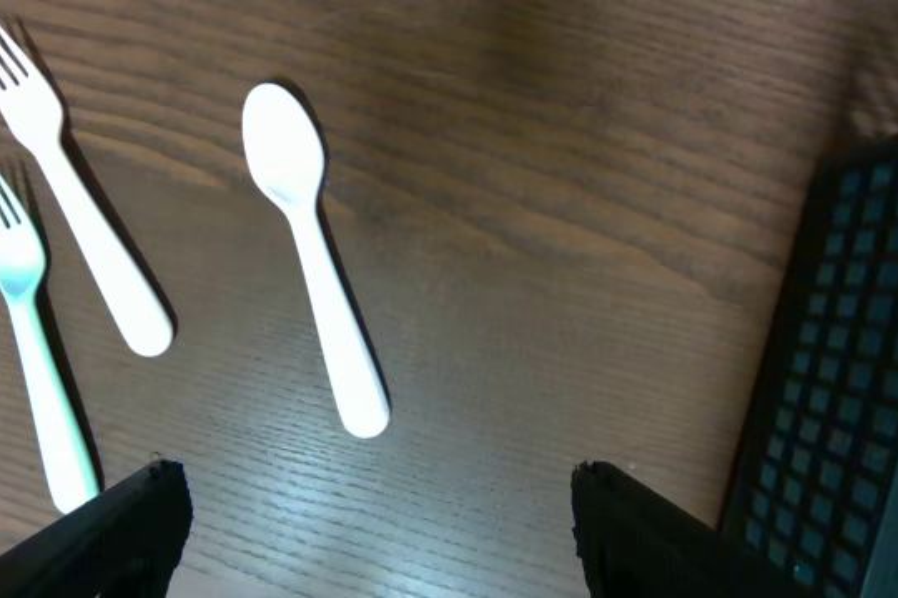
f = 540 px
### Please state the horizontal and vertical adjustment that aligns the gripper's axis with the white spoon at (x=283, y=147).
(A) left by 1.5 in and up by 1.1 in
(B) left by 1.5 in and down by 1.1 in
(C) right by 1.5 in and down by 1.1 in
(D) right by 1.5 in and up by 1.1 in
(A) left by 1.5 in and up by 1.1 in

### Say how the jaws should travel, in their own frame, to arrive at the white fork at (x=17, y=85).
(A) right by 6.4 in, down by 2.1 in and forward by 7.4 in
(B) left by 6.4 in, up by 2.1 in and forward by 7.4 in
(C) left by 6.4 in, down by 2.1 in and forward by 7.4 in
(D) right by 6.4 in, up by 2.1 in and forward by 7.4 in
(B) left by 6.4 in, up by 2.1 in and forward by 7.4 in

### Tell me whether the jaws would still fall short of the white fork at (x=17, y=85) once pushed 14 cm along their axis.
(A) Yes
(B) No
(A) Yes

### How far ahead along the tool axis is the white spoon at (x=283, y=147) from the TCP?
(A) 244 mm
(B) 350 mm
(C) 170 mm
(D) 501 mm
(C) 170 mm

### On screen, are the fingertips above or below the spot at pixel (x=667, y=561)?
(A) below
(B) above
(B) above

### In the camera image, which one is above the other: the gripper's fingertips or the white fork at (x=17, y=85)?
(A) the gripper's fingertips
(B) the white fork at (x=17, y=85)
(B) the white fork at (x=17, y=85)

